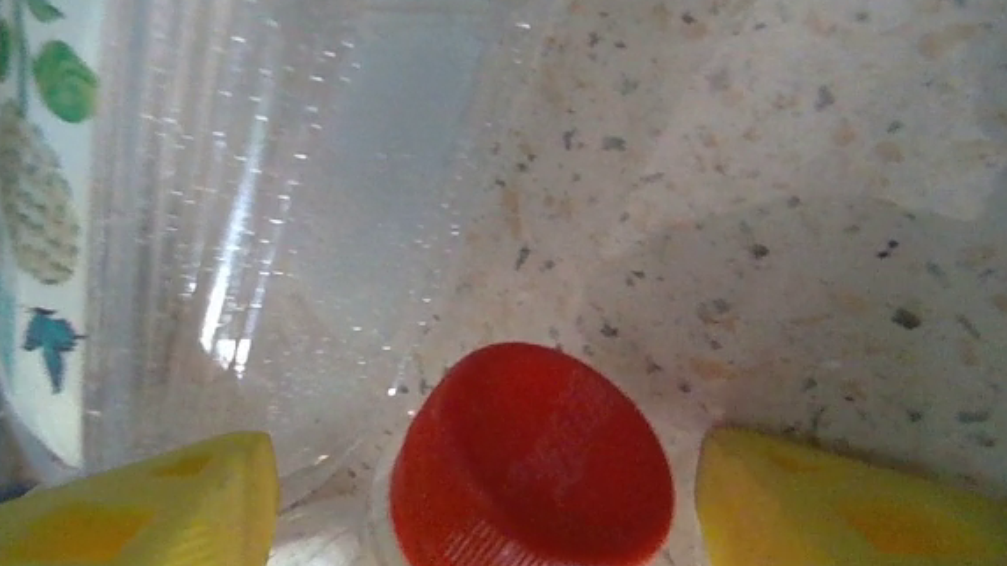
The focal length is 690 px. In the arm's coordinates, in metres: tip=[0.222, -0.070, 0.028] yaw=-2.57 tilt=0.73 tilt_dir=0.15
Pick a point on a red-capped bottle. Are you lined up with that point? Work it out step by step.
Red-capped bottle: pixel (529, 482)
Where the gripper would land, going straight down: (485, 464)
Error right in the picture ≈ 0.014 m
Error up in the picture ≈ 0.007 m, ignoring height (the point only appears below the landing spot because of the viewpoint)
Picture right, in the arm's axes = (cos(yaw), sin(yaw)) = (cos(-2.57), sin(-2.57)) = (-0.841, -0.541)
Picture up, in the arm's axes = (-sin(yaw), cos(yaw)) = (0.541, -0.841)
Move = error right × picture right + error up × picture up = 0.014 × (-0.841, -0.541) + 0.007 × (0.541, -0.841) = (-0.008, -0.013) m
Target = tip + move = (0.222, -0.070) + (-0.008, -0.013) = (0.214, -0.083) m
Distance to move = √((-0.008)² + (-0.013)²) = 0.015 m
Lined up (within 0.02 m)? 0.015 < 0.02, so yes
